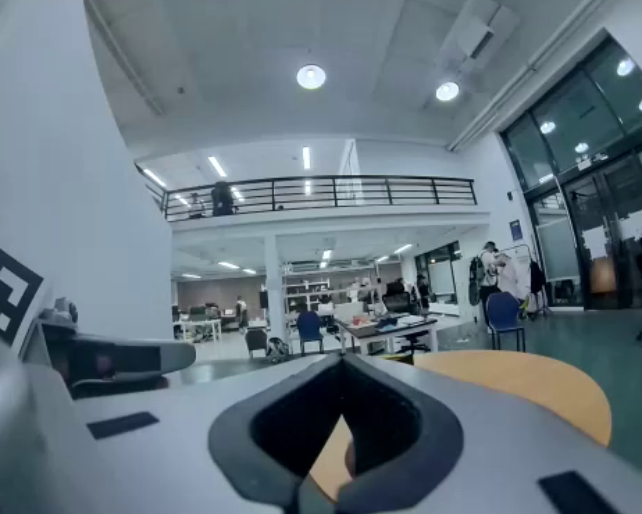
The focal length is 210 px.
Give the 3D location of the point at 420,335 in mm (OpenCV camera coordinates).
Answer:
(1377, 1126, 2660)

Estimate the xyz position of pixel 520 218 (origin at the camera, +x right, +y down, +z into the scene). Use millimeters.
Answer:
(4117, -784, 3191)

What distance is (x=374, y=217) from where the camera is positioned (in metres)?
4.029

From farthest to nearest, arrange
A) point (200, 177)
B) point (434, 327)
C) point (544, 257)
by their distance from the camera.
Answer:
1. point (200, 177)
2. point (544, 257)
3. point (434, 327)

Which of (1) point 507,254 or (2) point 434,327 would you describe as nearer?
(2) point 434,327

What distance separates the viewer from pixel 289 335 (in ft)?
12.198

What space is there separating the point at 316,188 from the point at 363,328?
3.297m

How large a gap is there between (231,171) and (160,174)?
6.564ft

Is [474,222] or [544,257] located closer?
[544,257]

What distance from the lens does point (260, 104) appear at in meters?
3.830

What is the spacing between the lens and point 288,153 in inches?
197.56

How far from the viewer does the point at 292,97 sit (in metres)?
3.785

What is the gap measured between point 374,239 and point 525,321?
11.927ft

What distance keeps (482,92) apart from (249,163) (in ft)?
19.588

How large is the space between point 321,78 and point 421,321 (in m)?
4.066

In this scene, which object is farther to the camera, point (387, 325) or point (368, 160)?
point (368, 160)

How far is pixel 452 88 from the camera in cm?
292.3

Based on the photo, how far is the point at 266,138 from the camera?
4.497m

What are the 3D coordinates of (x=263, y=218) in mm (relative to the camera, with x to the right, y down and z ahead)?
(-1057, -689, 3771)

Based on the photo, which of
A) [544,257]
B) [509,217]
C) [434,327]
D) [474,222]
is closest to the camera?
[434,327]

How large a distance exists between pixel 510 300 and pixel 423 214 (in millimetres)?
2651

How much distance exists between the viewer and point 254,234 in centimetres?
376.5

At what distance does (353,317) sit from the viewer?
2.325 metres
